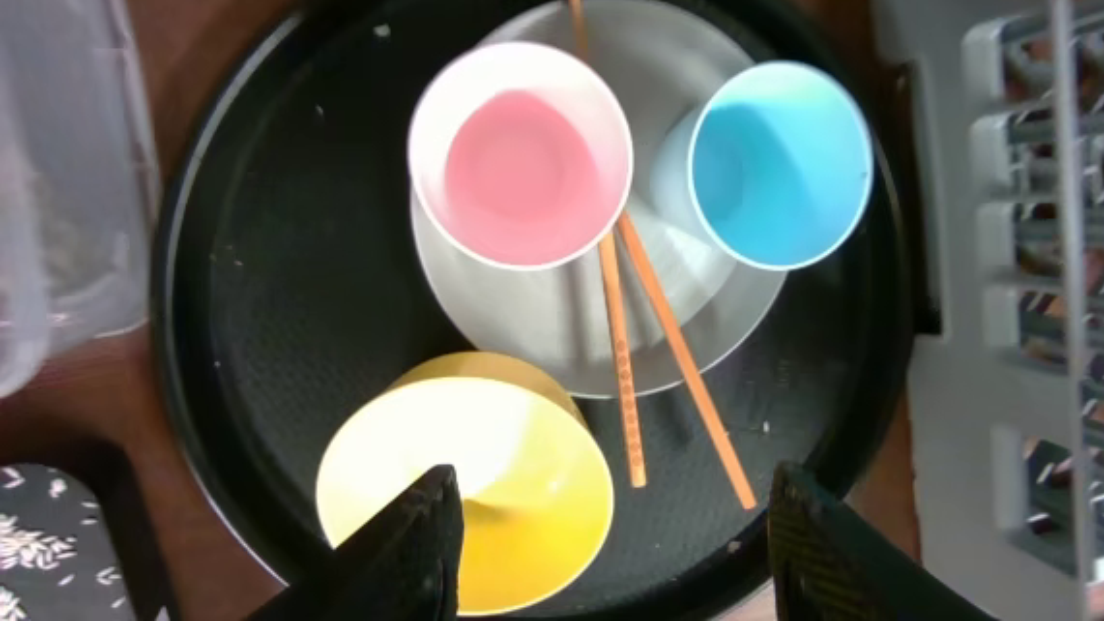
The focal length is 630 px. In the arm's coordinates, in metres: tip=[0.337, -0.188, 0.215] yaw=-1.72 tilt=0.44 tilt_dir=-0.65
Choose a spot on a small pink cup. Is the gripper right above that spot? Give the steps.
Small pink cup: pixel (517, 134)
Spot straight below the gripper: (521, 312)
Gap right in the picture ~ -0.003 m
Gap up in the picture ~ 0.082 m
Picture right, in the arm's axes = (cos(yaw), sin(yaw)) = (cos(-1.72), sin(-1.72)) = (-0.149, -0.989)
Picture up, in the arm's axes = (-sin(yaw), cos(yaw)) = (0.989, -0.149)
Move = gap right * picture right + gap up * picture up = -0.003 * (-0.149, -0.989) + 0.082 * (0.989, -0.149) = (0.082, -0.009) m
Target = tip + move = (0.337, -0.188) + (0.082, -0.009) = (0.419, -0.197) m
Length of the move = sqrt(0.082**2 + (-0.009)**2) = 0.082 m
Lined up (within 0.02 m)? 0.082 >= 0.02, so no
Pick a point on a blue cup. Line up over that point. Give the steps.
Blue cup: pixel (762, 167)
Spot straight below the gripper: (521, 312)
Gap right in the picture ~ 0.112 m
Gap up in the picture ~ 0.070 m
Picture right, in the arm's axes = (cos(yaw), sin(yaw)) = (cos(-1.72), sin(-1.72)) = (-0.149, -0.989)
Picture up, in the arm's axes = (-sin(yaw), cos(yaw)) = (0.989, -0.149)
Move = gap right * picture right + gap up * picture up = 0.112 * (-0.149, -0.989) + 0.070 * (0.989, -0.149) = (0.053, -0.121) m
Target = tip + move = (0.337, -0.188) + (0.053, -0.121) = (0.390, -0.309) m
Length of the move = sqrt(0.053**2 + (-0.121)**2) = 0.132 m
Lined up before moving (within 0.02 m)? 0.132 >= 0.02, so no
